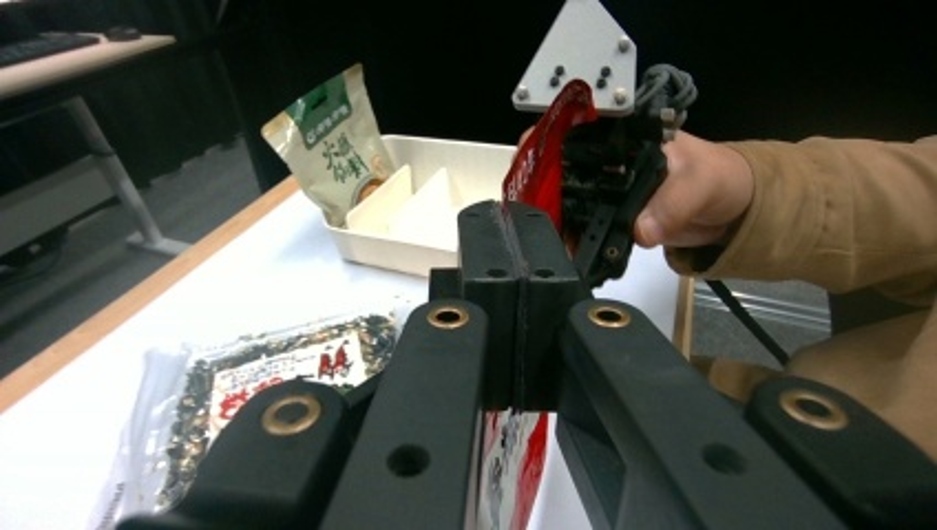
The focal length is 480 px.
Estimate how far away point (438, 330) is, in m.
0.074
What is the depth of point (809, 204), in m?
0.287
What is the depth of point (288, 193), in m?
0.709
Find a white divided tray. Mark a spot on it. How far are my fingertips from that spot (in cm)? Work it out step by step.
Where the fingertips would meet: at (489, 244), depth ≈ 10.8 cm
White divided tray: at (398, 237), depth ≈ 50.2 cm
Ahead = object depth − fingertip depth = 50.2 − 10.8 = 39.4 cm
Right of the fingertips ≈ -7.7 cm
Down from the fingertips ≈ -2.5 cm
Total distance = √(ahead² + right² + down²) = √(39.4² + (-7.7)² + (-2.5)²) = 40.2 cm
